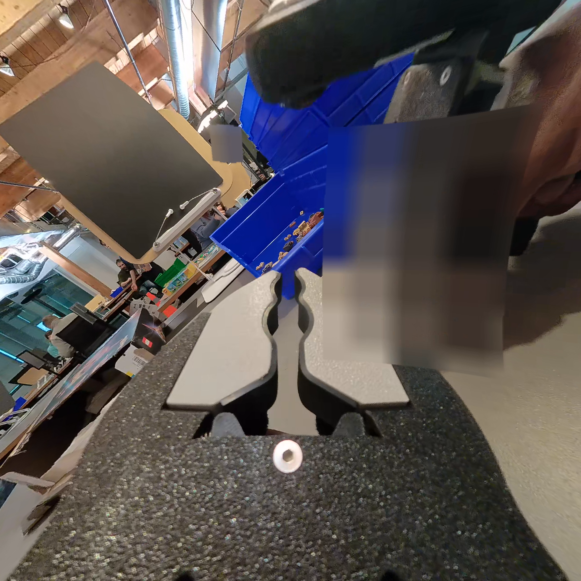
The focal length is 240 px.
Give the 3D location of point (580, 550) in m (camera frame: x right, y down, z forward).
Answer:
(0.096, 0.086, 0.081)

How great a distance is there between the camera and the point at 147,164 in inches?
22.67

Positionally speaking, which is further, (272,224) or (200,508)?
(272,224)

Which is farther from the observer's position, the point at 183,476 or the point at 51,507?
the point at 51,507

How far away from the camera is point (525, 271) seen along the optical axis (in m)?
0.155

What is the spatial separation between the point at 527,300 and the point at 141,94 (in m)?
6.291

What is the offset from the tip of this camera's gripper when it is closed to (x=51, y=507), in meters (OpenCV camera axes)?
(-0.339, 0.318, 0.202)

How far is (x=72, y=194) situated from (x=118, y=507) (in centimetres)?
72.1

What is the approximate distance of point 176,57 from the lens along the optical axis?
3533mm

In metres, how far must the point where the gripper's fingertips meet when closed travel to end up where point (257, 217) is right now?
0.430

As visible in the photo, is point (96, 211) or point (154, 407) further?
point (96, 211)

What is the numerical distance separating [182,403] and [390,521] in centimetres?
5.1

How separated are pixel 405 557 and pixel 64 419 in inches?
22.38

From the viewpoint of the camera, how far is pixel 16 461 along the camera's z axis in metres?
0.375

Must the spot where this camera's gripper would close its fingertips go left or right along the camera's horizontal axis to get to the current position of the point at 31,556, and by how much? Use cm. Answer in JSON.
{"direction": "left", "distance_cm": 4.3}

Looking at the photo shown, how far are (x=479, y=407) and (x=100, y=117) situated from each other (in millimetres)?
840

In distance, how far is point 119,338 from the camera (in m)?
0.519

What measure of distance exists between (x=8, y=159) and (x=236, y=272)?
5.196m

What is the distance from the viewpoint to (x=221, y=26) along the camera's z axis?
3.407 metres

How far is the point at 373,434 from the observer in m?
0.060

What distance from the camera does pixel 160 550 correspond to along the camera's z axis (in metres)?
0.038

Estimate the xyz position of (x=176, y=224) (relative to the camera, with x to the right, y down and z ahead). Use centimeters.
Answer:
(-27.0, -15.6, 57.9)

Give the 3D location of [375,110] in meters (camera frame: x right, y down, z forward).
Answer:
(0.132, -0.278, 0.377)

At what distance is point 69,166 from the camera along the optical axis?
548mm

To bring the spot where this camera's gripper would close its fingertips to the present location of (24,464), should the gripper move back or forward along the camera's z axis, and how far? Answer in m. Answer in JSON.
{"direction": "forward", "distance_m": 0.236}

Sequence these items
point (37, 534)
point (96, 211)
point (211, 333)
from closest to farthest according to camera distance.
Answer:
point (211, 333)
point (37, 534)
point (96, 211)

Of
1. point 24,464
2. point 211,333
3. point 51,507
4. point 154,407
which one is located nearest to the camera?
point 154,407
